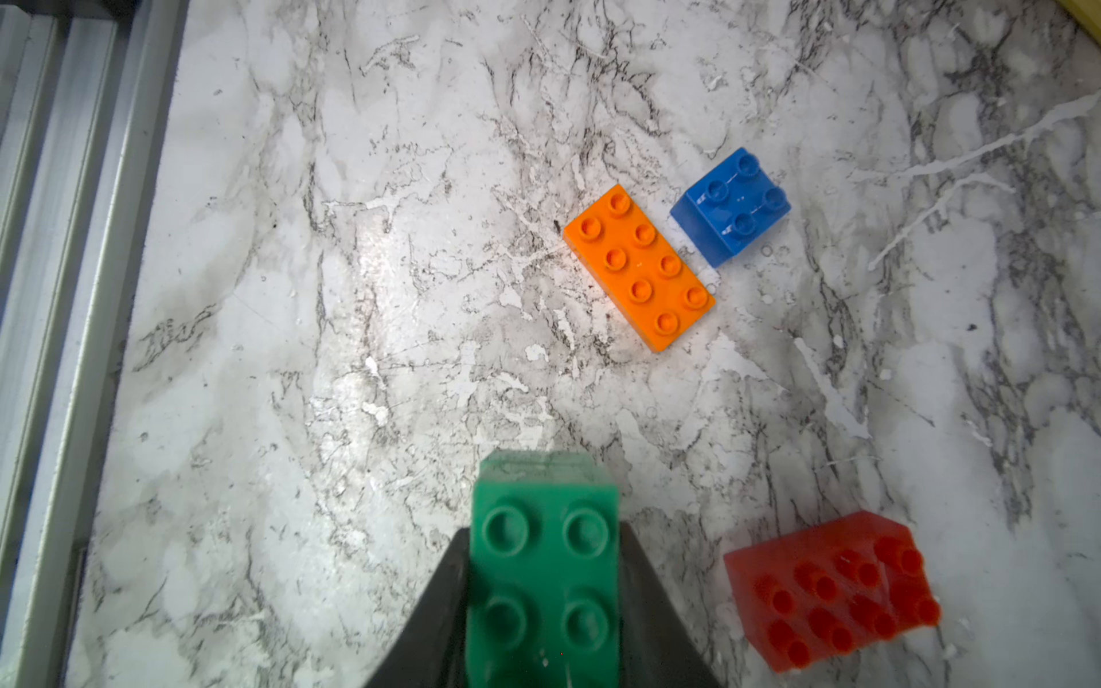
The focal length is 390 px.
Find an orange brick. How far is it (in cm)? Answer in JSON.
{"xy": [625, 251], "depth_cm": 16.4}
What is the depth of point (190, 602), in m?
0.154
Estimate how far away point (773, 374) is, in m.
0.168
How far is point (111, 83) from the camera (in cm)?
17.9
